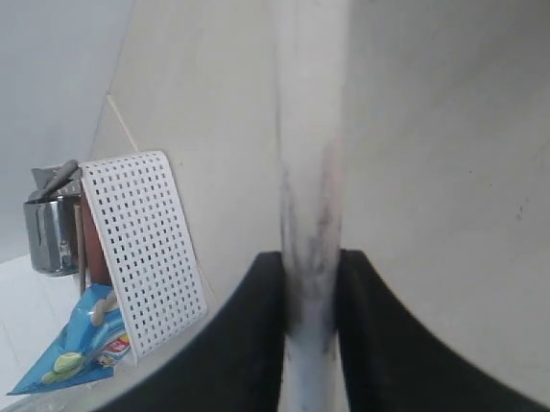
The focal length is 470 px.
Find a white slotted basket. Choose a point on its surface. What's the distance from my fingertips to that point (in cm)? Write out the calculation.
Where the fingertips would meet: at (312, 286), depth ≈ 12.0 cm
White slotted basket: at (131, 190), depth ≈ 47.7 cm
Ahead = object depth - fingertip depth = 47.7 - 12.0 = 35.7 cm
Right of the fingertips ≈ -17.7 cm
Down from the fingertips ≈ -0.1 cm
Total distance = √(ahead² + right² + down²) = √(35.7² + (-17.7)² + (-0.1)²) = 39.8 cm
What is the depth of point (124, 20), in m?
0.51
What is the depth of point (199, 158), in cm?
47.5
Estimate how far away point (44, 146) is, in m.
0.62
